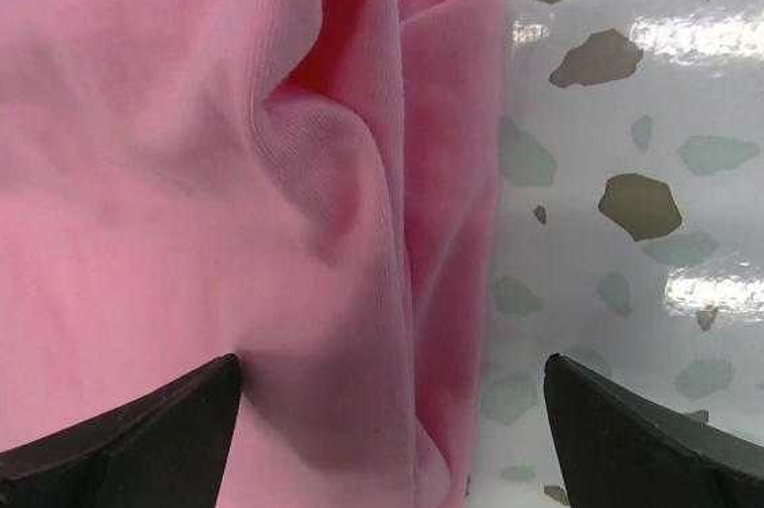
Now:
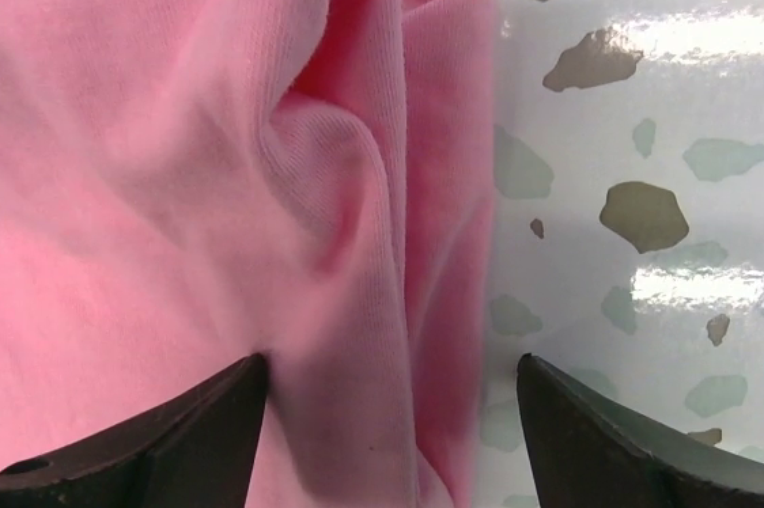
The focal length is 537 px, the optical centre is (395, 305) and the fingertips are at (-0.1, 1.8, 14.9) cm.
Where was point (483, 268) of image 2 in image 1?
[486, 251]
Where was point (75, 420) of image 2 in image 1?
[103, 379]
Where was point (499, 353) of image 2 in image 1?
[501, 331]
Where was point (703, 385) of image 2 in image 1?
[692, 368]
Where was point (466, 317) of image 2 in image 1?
[470, 297]
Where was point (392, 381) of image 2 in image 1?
[391, 361]
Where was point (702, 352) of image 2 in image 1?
[691, 337]
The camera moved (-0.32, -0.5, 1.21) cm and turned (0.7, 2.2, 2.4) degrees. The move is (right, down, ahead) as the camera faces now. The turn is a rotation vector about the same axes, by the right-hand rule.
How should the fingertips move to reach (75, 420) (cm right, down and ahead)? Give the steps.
Same point in image 1: (103, 379)
Lens distortion: small
Corrected for the turn = (103, 379) rotated by (-0.7, -2.2, -2.4) degrees = (79, 400)
Disparity in y = 400 - 420 = -20 px
Pixels from centre = 400 - 305 = 95 px
Depth = (focal length * move down - pixels from centre * move ahead) / disparity = (537 * (-0.5) - 95 * 1.21) / (-20) = (-268.5 - 114.95) / (-20) = -383.45 / (-20) = 19.2 cm
Right of the camera ~ -11.7 cm
Down from the camera ~ 4.1 cm
From the fingertips = (right, down, depth) - fingertips = (-11.7, 4.1, 19.2) - (-0.1, 1.8, 14.9) = (-11.6, 2.3, 4.3) cm
Between the fingers? no
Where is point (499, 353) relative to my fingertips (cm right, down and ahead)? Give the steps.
Same point in image 1: (501, 331)
Lens distortion: small
Corrected for the turn = (501, 331) rotated by (-0.7, -2.2, -2.4) degrees = (481, 333)
Disparity in y = 333 - 353 = -20 px
Pixels from centre = 333 - 305 = 28 px
Depth = (focal length * move down - pixels from centre * move ahead) / disparity = (537 * (-0.5) - 28 * 1.21) / (-20) = (-268.5 - 33.88) / (-20) = -302.38 / (-20) = 15.1 cm
Right of the camera = (x - centre x) * depth / focal length = (499 - 395) * 15.1 / 537 = 2.9 cm
Down from the camera = (y - centre y) * depth / focal length = (353 - 305) * 15.1 / 537 = 1.3 cm
From the fingertips = (right, down, depth) - fingertips = (2.9, 1.3, 15.1) - (-0.1, 1.8, 14.9) = (3.0, -0.5, 0.2) cm
Between the fingers? maybe
